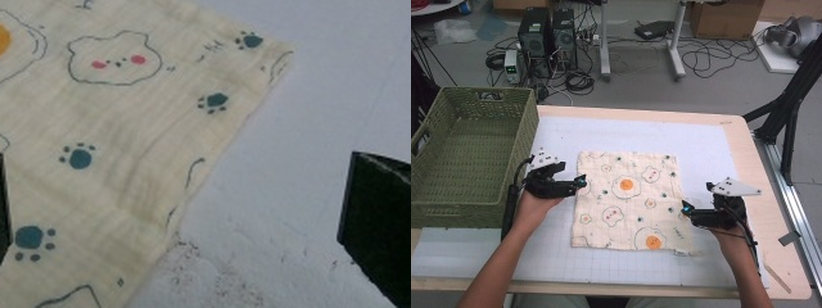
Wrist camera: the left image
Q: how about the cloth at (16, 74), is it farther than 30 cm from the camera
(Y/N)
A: N
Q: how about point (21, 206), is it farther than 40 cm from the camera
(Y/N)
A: N
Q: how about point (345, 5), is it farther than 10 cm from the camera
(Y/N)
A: Y
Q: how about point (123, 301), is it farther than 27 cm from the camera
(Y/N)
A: N
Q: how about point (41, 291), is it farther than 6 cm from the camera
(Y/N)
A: Y
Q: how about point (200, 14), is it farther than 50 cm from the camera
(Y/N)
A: N
